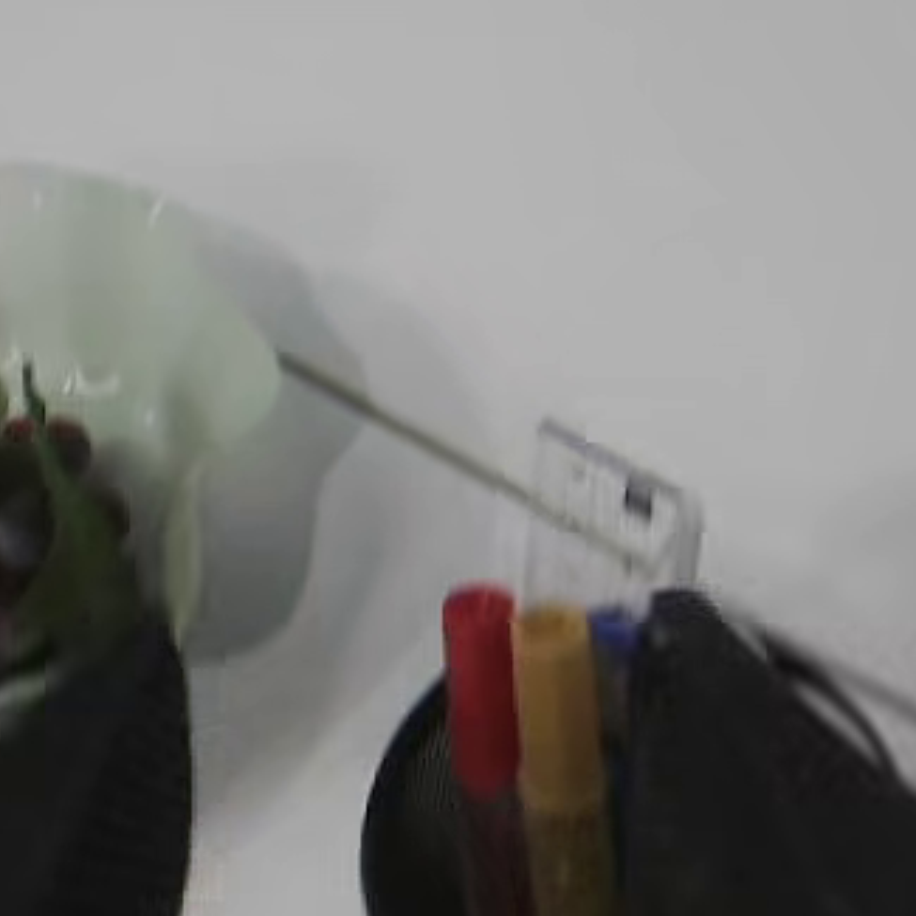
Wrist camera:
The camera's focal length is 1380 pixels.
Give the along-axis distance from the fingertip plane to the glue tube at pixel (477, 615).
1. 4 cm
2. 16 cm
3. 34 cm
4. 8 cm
4

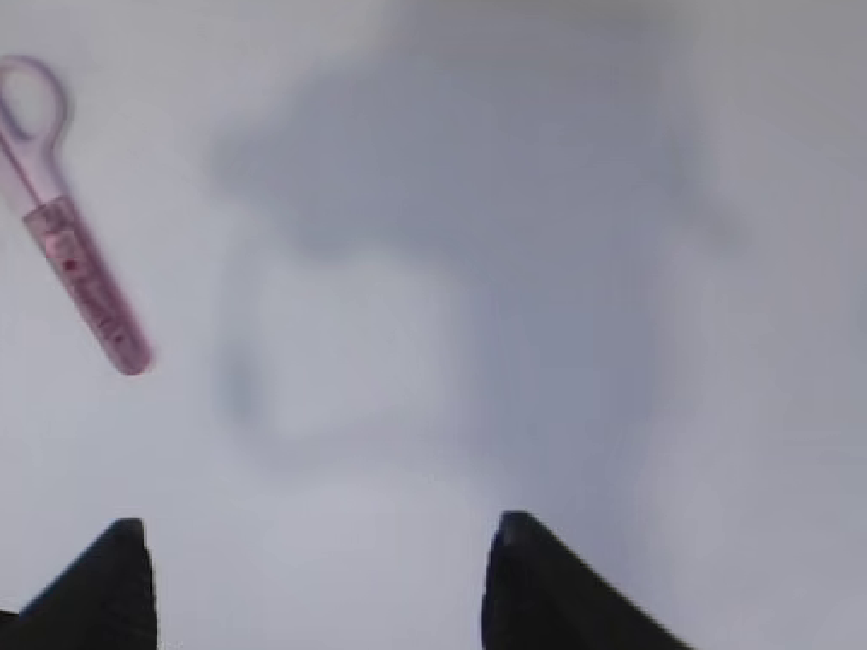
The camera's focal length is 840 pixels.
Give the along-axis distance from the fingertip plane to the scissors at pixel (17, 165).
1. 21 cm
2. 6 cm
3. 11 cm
1

